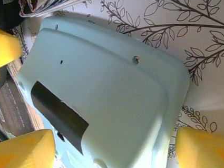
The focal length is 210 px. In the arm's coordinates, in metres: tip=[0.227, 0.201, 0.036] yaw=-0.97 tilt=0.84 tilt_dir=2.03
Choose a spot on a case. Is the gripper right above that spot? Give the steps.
Case: at (106, 101)
Going straight down, the gripper lands at: (115, 137)
Error right in the picture: about -0.006 m
Error up in the picture: about 0.015 m
Picture right, in the arm's axes = (cos(yaw), sin(yaw)) = (cos(-0.97), sin(-0.97)) = (0.565, -0.825)
Picture up, in the arm's axes = (-sin(yaw), cos(yaw)) = (0.825, 0.565)
Move = error right * picture right + error up * picture up = -0.006 * (0.565, -0.825) + 0.015 * (0.825, 0.565) = (0.009, 0.013) m
New position = tip + move = (0.227, 0.201) + (0.009, 0.013) = (0.236, 0.214) m
Distance to move = sqrt(0.009^2 + 0.013^2) = 0.016 m
Lined up (within 0.02 m)? 0.016 < 0.02, so yes
